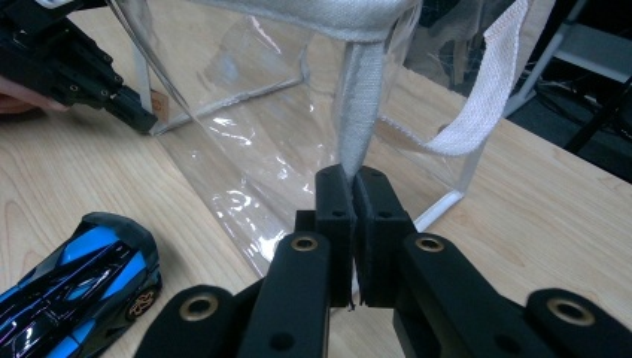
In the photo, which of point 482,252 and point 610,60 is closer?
point 482,252

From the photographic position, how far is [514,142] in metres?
0.374

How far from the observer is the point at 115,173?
287 mm

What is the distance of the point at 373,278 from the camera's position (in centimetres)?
8.0

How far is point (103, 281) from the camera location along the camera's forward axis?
0.623 feet

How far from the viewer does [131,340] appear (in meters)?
0.196

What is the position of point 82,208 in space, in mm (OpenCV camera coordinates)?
(-187, 24, 258)

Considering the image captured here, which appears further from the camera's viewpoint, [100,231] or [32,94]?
[32,94]

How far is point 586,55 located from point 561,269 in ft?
5.132

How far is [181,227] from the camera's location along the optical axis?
0.254m

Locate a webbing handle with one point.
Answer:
(483, 96)

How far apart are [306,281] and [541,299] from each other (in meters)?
0.042

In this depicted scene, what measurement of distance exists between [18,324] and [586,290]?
0.372 m

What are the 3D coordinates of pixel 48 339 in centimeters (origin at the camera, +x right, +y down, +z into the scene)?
(-13.8, 8.3, 16.7)

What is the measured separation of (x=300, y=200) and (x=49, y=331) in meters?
0.181

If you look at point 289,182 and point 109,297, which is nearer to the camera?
point 109,297

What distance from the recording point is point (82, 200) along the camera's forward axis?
0.264m

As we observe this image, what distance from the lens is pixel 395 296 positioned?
0.081 metres
